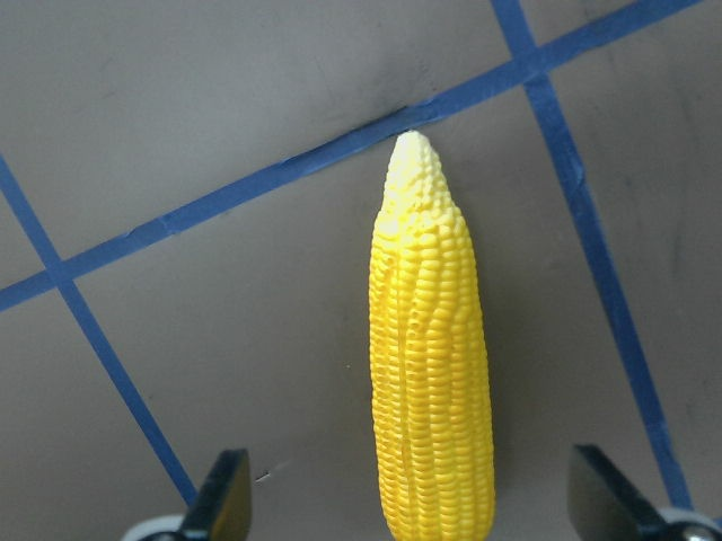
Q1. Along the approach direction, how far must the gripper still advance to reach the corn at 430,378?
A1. 1.7 inches

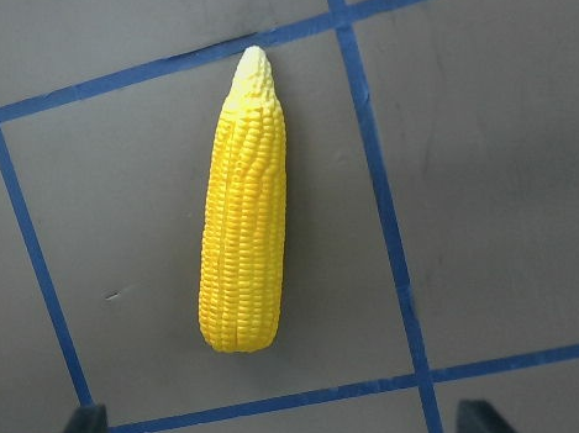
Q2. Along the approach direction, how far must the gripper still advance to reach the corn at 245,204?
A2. 6.8 inches

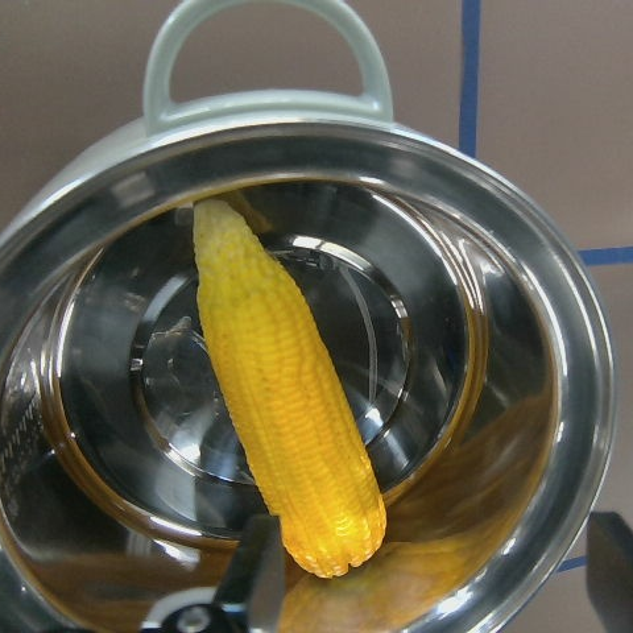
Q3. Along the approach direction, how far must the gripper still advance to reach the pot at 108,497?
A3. 4.2 inches

